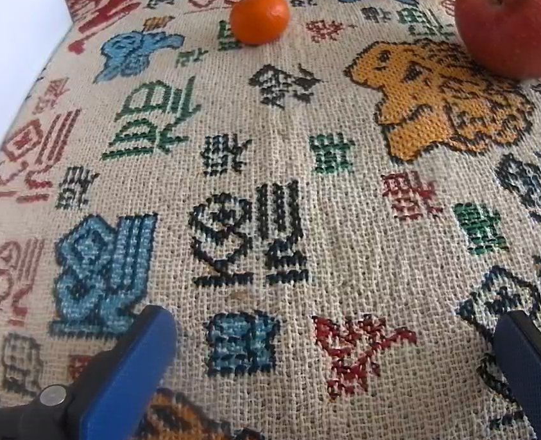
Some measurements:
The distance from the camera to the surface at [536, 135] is 148 millimetres.
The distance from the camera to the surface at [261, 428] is 101 millimetres.
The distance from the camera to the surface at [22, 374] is 115 millimetres.
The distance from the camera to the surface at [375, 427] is 96 millimetres.
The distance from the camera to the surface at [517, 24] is 136 millimetres.
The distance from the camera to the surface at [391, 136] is 155 millimetres.
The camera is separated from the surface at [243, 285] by 127 millimetres.
